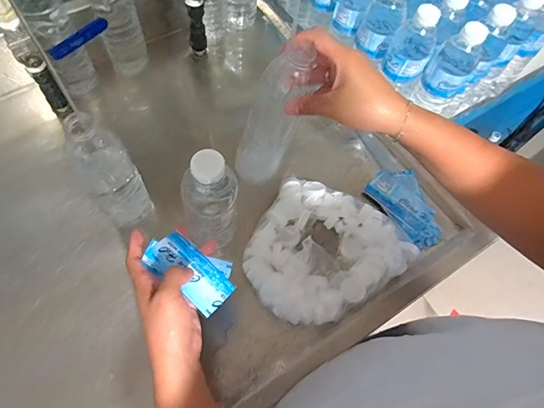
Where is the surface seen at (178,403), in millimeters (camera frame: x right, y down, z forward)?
(-81, 173, 329)

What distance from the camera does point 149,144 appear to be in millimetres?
743

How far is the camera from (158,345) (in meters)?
0.340

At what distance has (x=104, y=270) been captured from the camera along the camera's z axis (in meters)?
0.535

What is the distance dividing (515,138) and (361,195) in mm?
1066

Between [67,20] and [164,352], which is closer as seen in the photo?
[164,352]

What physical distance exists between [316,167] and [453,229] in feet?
0.718

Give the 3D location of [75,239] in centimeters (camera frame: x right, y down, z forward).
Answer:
(-28.3, 5.1, 53.8)

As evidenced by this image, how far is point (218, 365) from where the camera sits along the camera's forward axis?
1.541ft

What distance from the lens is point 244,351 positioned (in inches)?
18.49

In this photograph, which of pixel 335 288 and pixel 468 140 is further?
pixel 335 288

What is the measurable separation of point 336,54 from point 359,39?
0.266 meters

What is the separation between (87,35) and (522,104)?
1351mm

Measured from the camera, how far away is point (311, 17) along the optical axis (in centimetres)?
68.7

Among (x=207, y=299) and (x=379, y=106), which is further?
(x=207, y=299)

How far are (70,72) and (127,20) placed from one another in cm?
12.1

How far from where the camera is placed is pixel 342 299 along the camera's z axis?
19.31 inches

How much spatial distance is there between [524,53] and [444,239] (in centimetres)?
34.7

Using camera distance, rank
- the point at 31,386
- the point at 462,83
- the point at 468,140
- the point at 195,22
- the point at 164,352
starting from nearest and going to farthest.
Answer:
1. the point at 164,352
2. the point at 468,140
3. the point at 31,386
4. the point at 462,83
5. the point at 195,22

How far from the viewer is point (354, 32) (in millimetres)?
626

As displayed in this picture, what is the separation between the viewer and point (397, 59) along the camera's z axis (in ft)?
1.863

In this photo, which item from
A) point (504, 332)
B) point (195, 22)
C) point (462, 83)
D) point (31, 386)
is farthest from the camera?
point (195, 22)

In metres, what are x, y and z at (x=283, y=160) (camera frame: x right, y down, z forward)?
(0.015, -0.058, 0.507)
